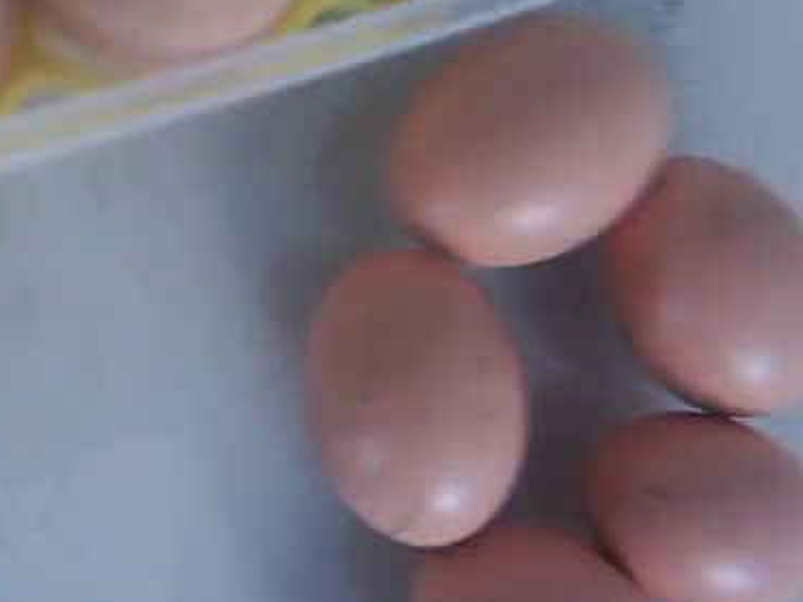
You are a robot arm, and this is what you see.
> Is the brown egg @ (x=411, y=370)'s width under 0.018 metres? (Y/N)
N
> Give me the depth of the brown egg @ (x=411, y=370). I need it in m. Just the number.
0.195
